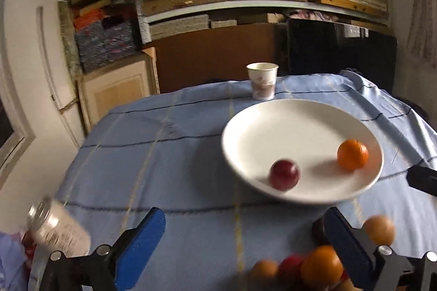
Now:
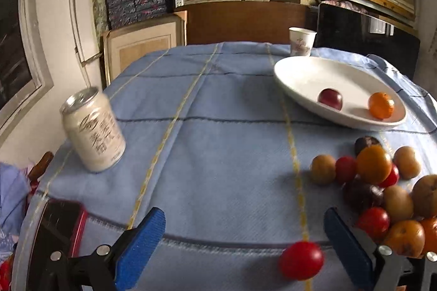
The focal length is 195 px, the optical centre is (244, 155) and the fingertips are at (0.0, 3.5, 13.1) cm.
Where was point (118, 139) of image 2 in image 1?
[81, 240]
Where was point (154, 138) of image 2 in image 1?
[113, 233]
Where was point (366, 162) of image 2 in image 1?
[310, 270]
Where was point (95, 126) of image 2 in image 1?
[57, 240]
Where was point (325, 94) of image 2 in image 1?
[277, 169]
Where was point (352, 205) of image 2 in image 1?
out of view
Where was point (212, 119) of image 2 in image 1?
[162, 210]
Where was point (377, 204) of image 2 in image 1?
out of view
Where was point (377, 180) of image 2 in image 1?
[321, 288]
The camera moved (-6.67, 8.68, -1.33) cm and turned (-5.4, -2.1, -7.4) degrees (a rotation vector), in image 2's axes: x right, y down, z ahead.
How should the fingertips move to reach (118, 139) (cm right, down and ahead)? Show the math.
Same point in image 1: (81, 240)
Lens distortion: too large to triangulate
Estimated depth ≈ 20.0 cm
Right of the camera ≈ -15.2 cm
Down from the camera ≈ -1.9 cm
From the fingertips = (right, down, depth) - fingertips = (-15.2, -1.9, 20.0) - (0.0, 3.5, 13.1) = (-15.2, -5.4, 6.9) cm
Would the fingertips close on that exact spot? no
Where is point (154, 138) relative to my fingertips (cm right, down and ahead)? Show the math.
Same point in image 1: (113, 233)
Lens distortion: too large to triangulate
Estimated depth ≈ 23.7 cm
Right of the camera ≈ -11.8 cm
Down from the camera ≈ -2.2 cm
From the fingertips = (right, down, depth) - fingertips = (-11.8, -2.2, 23.7) - (0.0, 3.5, 13.1) = (-11.8, -5.7, 10.6) cm
Would the fingertips close on that exact spot? no
